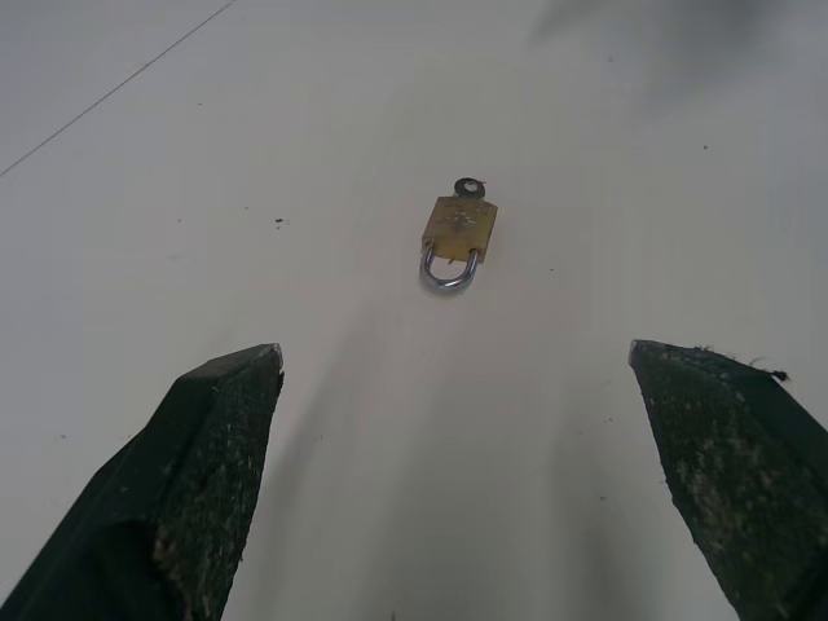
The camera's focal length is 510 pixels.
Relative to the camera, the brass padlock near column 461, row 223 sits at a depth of 18.2 centimetres.
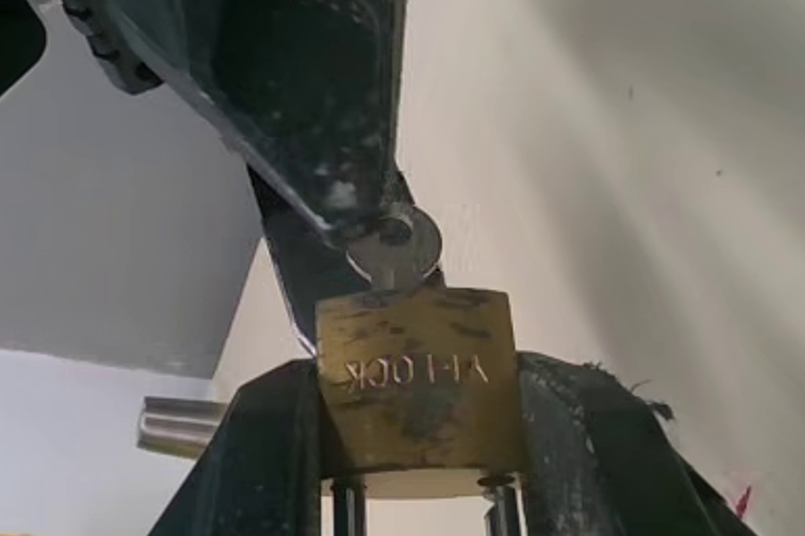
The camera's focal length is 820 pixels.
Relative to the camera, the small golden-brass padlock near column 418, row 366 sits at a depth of 9.4 centimetres.
